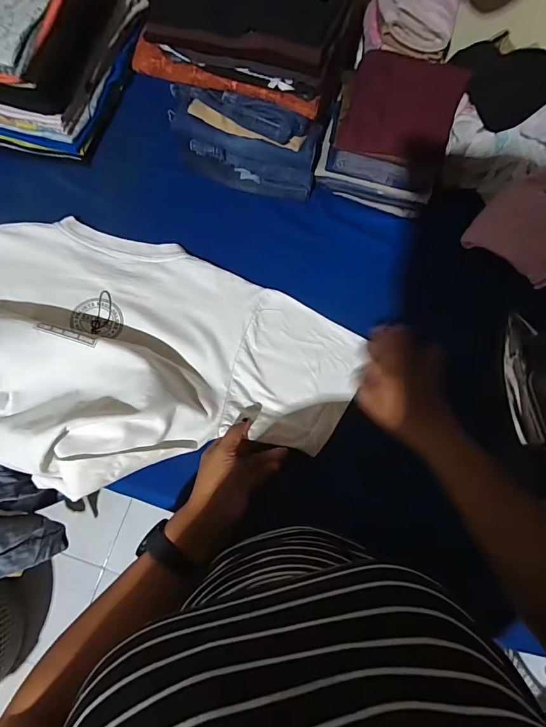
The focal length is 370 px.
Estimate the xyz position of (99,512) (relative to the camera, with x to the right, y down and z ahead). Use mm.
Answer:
(-588, 509, 1252)

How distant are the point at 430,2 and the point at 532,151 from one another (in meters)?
0.255

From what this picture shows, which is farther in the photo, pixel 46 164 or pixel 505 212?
pixel 46 164

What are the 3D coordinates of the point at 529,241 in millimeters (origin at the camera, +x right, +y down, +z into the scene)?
(359, -171, 514)

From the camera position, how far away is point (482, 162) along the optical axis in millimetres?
553

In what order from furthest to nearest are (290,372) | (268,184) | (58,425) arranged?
1. (268,184)
2. (290,372)
3. (58,425)

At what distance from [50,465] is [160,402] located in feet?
0.438

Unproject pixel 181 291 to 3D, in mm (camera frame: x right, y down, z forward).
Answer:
(-136, -107, 545)

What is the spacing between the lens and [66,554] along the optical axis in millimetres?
1195

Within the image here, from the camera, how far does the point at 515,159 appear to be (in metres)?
0.551

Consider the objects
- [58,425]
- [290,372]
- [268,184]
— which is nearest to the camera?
[58,425]

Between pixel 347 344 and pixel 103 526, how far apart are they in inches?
46.16

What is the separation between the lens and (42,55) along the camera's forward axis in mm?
492

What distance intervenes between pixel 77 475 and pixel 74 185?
19.21 inches

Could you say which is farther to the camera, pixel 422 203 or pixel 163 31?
pixel 422 203

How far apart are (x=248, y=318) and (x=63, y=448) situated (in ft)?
0.922

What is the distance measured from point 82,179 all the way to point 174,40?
281 millimetres

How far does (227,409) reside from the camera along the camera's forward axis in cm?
48.2

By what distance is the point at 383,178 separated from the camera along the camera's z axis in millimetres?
516

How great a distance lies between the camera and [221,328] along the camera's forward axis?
0.527 m

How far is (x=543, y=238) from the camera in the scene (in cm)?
50.9

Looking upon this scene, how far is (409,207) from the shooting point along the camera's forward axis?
1.806ft

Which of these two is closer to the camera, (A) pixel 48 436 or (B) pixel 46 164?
(A) pixel 48 436
